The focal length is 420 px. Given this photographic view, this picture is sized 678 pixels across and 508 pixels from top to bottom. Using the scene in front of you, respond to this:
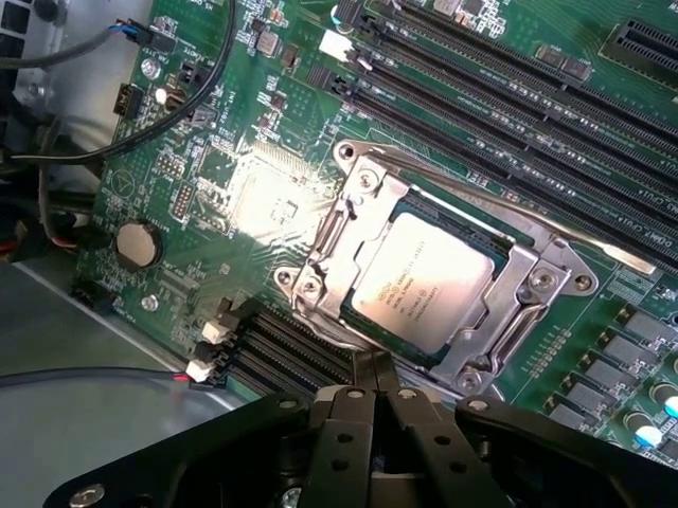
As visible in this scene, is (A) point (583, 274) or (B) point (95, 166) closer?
(A) point (583, 274)

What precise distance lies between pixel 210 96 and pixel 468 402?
144 millimetres

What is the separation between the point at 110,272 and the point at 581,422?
207mm

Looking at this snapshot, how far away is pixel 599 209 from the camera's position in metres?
0.135

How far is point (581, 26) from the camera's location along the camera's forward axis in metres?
0.126

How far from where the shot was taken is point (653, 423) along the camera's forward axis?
5.55 inches

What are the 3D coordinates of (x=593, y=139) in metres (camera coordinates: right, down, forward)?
(0.081, -0.038, 0.131)

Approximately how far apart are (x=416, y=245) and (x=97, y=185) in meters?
0.161

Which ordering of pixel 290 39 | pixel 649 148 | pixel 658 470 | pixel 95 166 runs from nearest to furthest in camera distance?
pixel 658 470 < pixel 649 148 < pixel 290 39 < pixel 95 166

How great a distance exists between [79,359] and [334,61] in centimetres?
15.5

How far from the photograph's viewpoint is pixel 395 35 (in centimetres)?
13.8

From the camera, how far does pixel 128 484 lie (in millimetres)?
74

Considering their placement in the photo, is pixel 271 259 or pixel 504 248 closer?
pixel 504 248

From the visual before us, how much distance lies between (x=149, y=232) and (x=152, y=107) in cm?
5.2

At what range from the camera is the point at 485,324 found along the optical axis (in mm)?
147

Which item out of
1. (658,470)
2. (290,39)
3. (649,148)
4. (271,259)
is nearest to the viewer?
(658,470)

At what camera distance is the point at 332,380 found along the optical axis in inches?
6.83

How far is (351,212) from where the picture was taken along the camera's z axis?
0.152 m

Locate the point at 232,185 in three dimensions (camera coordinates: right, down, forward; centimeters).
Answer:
(-4.3, -3.0, 16.9)

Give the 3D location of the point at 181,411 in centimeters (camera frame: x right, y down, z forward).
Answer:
(-6.5, 6.3, 17.1)

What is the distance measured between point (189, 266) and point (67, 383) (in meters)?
0.064

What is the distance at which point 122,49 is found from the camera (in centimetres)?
18.5
